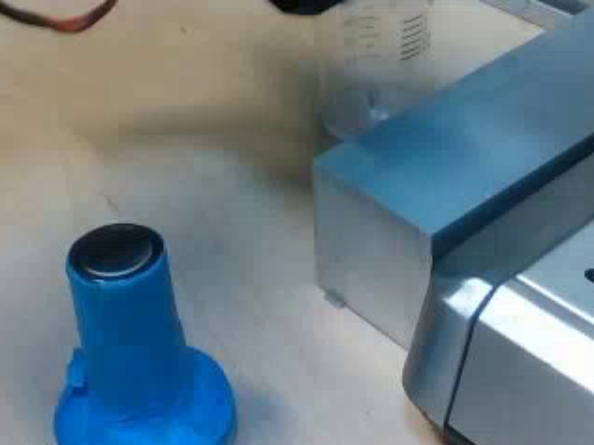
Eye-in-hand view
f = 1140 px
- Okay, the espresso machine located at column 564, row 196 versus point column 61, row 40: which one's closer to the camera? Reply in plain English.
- Weighing the espresso machine located at column 564, row 196 against point column 61, row 40 for camera distance, the nearer is the espresso machine located at column 564, row 196.
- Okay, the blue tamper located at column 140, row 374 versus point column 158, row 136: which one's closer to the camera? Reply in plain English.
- Weighing the blue tamper located at column 140, row 374 against point column 158, row 136 for camera distance, the nearer is the blue tamper located at column 140, row 374.
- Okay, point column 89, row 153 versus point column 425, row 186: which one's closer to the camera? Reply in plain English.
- Weighing point column 89, row 153 against point column 425, row 186 for camera distance, the nearer is point column 425, row 186.
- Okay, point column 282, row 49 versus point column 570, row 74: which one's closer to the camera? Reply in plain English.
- Weighing point column 282, row 49 against point column 570, row 74 for camera distance, the nearer is point column 570, row 74.
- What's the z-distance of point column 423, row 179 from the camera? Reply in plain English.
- From the lens, point column 423, row 179 is about 0.335 meters away.
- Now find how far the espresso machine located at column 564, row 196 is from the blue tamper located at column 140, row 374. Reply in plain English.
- Measured point to point, the blue tamper located at column 140, row 374 and the espresso machine located at column 564, row 196 are 0.128 meters apart.
